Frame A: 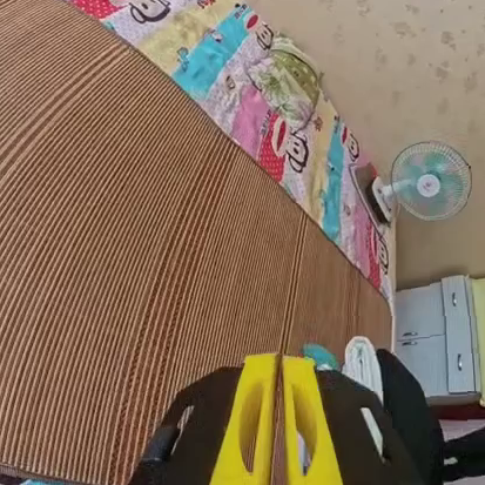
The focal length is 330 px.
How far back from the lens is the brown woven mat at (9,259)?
16.0 inches
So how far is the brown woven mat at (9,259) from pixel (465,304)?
96.6 inches
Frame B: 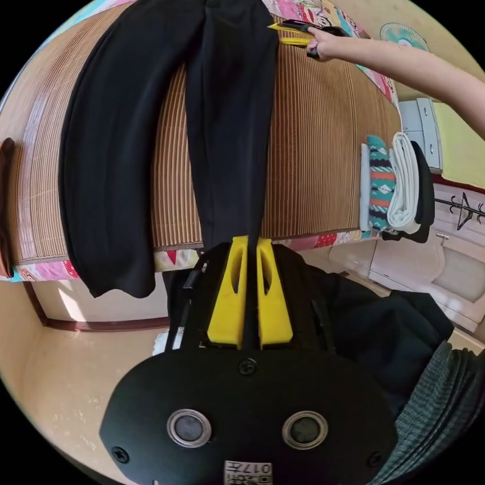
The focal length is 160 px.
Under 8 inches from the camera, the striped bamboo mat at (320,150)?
nope
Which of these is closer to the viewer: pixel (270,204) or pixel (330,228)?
pixel (270,204)
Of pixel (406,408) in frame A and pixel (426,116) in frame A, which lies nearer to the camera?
pixel (406,408) in frame A
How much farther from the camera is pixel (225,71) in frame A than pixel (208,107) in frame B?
29.1 inches
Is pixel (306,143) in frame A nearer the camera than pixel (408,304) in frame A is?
yep
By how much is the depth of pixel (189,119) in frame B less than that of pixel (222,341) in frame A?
14.6 inches
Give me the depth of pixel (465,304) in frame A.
77.2 inches
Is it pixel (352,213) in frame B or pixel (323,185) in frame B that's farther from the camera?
pixel (352,213) in frame B
